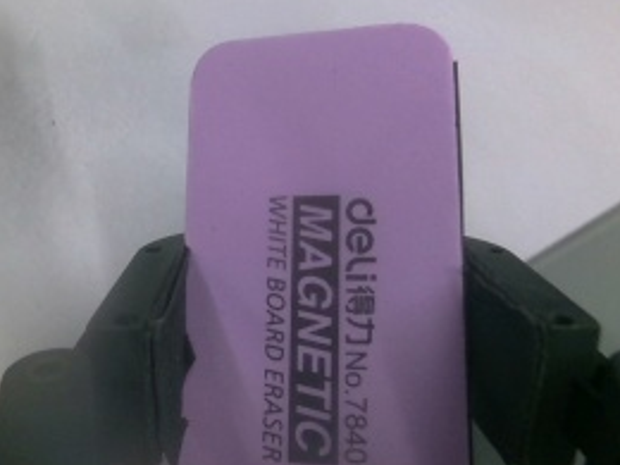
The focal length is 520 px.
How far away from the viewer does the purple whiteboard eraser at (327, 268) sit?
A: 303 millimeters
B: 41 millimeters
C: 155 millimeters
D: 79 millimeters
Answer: D: 79 millimeters
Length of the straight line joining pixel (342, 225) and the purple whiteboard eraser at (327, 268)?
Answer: 7 millimeters.
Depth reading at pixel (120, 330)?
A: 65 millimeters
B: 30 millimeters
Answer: A: 65 millimeters
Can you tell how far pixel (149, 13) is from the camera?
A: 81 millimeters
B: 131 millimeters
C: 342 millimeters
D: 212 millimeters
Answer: D: 212 millimeters
